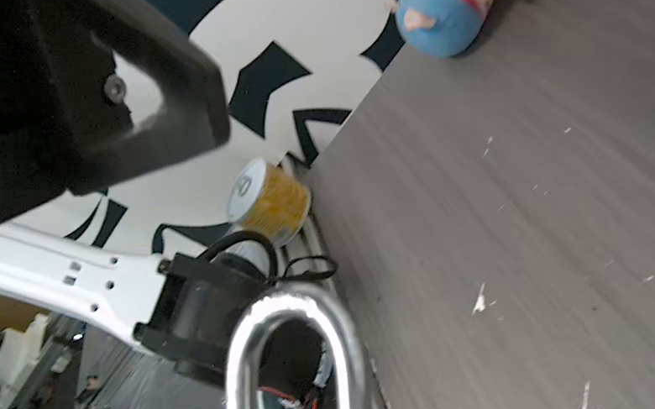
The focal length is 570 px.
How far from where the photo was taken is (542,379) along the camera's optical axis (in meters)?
0.317

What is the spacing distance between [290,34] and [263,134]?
0.388 feet

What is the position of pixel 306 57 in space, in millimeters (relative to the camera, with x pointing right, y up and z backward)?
(-23, 157, -687)

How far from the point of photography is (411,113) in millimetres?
557

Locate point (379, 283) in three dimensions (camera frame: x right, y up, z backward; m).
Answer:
(0.045, -0.065, -0.477)

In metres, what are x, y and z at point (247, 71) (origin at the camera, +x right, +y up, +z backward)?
(-0.091, 0.139, -0.680)

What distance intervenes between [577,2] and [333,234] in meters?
0.284

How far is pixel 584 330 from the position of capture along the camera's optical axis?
0.311m

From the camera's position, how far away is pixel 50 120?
0.152 m

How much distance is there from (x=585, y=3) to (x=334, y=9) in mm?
304

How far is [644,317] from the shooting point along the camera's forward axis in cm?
28.7

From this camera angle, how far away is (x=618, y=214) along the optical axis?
329 millimetres

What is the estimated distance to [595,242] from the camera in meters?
0.333

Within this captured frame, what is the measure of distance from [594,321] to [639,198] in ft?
0.241

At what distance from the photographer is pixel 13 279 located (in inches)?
16.28

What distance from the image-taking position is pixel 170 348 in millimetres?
399

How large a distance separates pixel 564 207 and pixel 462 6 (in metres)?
0.202
